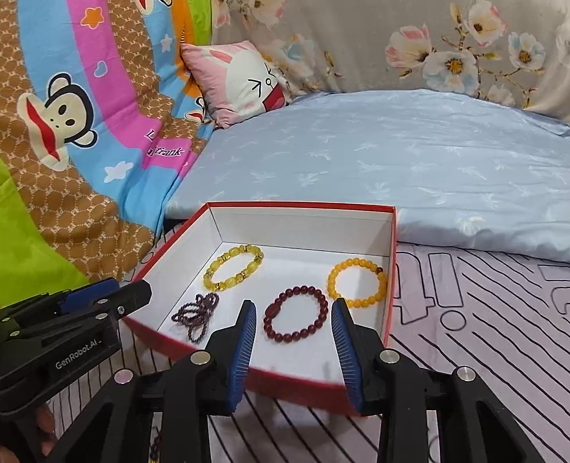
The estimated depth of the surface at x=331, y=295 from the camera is 249 mm.
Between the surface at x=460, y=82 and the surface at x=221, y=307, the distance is 1059 mm.
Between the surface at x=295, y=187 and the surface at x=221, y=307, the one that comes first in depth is the surface at x=221, y=307.
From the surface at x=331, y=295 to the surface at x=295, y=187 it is 180 mm.
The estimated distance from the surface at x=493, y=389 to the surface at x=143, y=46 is 908 mm.
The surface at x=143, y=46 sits 494 mm from the camera.
